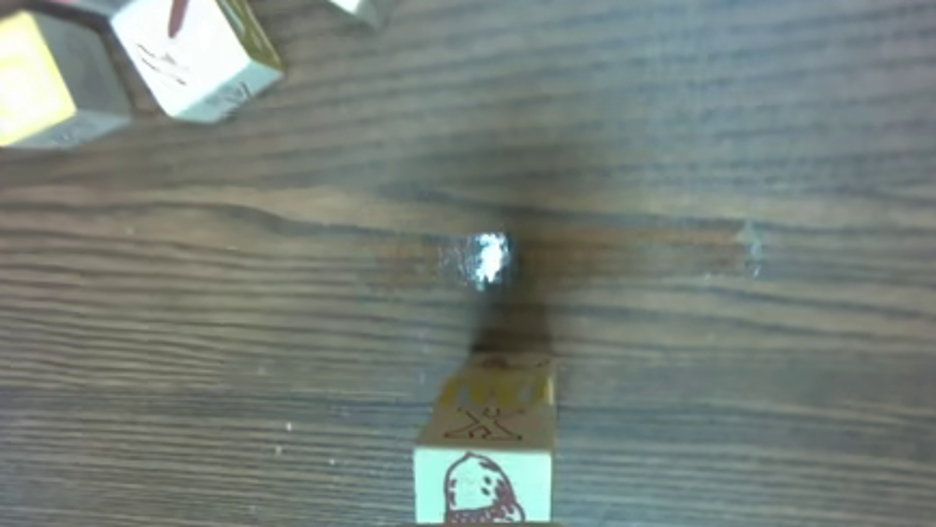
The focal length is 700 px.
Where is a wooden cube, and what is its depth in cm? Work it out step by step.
Position in the image: (487, 442)
Endpoints: (418, 439), (554, 439)
Size in the image = 554 − 418 = 136 px
Actual size ≈ 3.0 cm
Depth = focal length × actual size ÷ size in the image = 700 × 3.0 ÷ 136 = 15.4 cm
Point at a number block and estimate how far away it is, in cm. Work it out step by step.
Position in the image: (190, 33)
Endpoints: (143, 79), (251, 13)
Size in the image = √((251 − 143)² + (79 − 13)²) = 127 px
Actual size ≈ 3.7 cm
Depth = focal length × actual size ÷ size in the image = 700 × 3.7 ÷ 127 = 20.4 cm
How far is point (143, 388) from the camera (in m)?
0.258
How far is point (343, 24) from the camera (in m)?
0.217
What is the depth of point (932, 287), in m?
0.217
